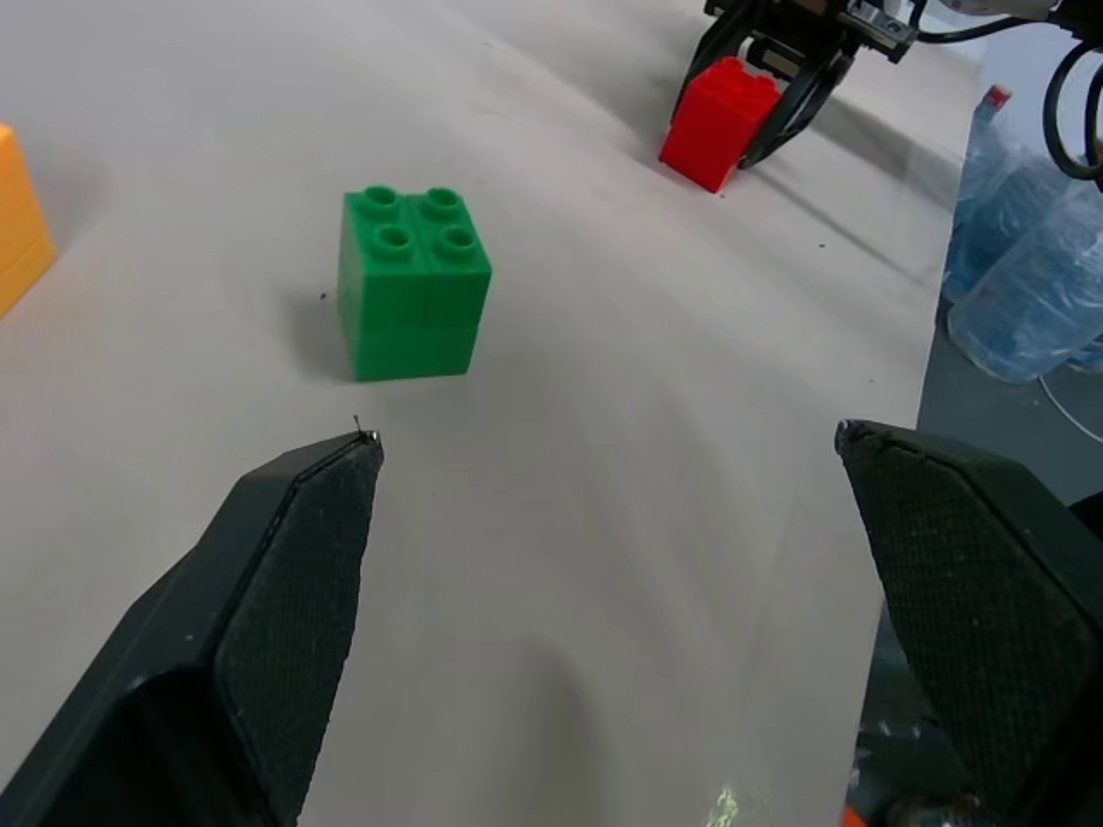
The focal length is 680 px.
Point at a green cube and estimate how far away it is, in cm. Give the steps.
Pixel: (414, 283)
Opposite edges: (414, 193), (414, 378)
Span in pixels = 378 - 193 = 185 px
True span ≈ 4.7 cm
Depth = focal length * true span / span in pixels = 680 * 4.7 / 185 = 17.3 cm
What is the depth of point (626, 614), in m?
0.153
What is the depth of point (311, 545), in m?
0.075
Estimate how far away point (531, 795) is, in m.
0.123
